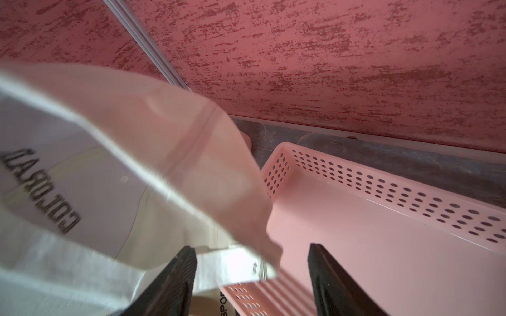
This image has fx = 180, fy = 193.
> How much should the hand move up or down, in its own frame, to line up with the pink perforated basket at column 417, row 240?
Down: 5.1 inches.
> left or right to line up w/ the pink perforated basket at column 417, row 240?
Right.
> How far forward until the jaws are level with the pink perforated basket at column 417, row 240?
4.5 inches.
